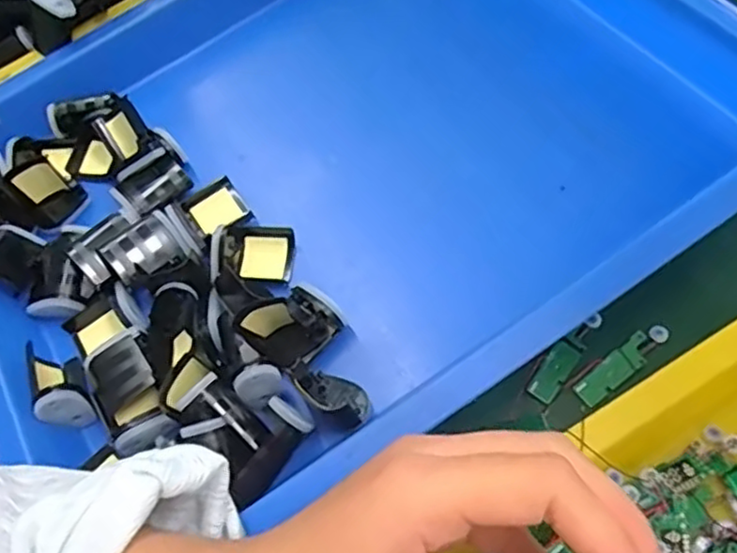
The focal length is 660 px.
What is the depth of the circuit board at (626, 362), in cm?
31.2
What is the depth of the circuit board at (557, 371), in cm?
31.7
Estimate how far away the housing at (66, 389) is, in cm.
33.9
